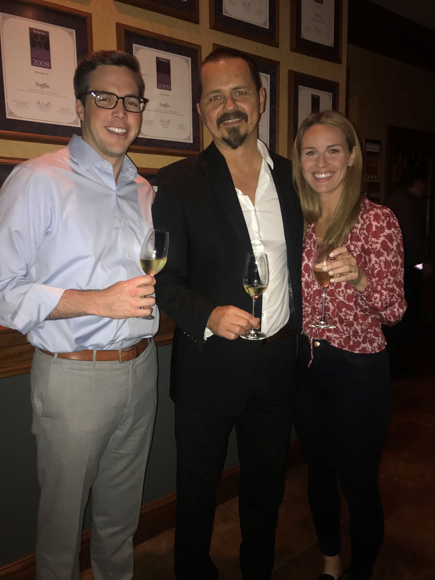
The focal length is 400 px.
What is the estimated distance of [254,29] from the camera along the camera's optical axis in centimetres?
240

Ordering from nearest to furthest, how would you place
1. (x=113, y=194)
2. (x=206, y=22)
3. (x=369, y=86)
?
(x=113, y=194) < (x=206, y=22) < (x=369, y=86)

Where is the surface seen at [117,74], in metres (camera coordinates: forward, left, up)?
(1.61, 0.40, 0.86)

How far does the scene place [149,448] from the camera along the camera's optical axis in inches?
71.2

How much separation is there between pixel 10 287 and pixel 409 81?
5713mm

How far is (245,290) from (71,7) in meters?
1.46

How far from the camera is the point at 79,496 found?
1.53 metres

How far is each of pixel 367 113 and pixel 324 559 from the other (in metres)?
4.61

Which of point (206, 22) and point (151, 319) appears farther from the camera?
point (206, 22)

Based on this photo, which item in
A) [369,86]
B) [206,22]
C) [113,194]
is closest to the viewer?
[113,194]

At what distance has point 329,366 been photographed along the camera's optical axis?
174 cm

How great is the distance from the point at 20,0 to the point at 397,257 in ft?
6.12

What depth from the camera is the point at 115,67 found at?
5.29 feet

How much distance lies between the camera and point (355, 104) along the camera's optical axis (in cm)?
466

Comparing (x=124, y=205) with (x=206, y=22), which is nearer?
(x=124, y=205)

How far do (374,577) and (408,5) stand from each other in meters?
5.23

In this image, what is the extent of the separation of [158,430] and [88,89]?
174 centimetres

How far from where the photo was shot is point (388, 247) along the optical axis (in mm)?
1665

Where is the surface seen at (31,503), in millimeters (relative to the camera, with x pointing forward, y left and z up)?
(1880, 866, -992)

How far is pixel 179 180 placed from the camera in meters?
1.71

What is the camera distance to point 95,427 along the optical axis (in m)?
1.53

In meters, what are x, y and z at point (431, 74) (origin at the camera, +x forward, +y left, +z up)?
(5.54, -2.93, 2.96)

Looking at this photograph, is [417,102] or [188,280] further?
[417,102]
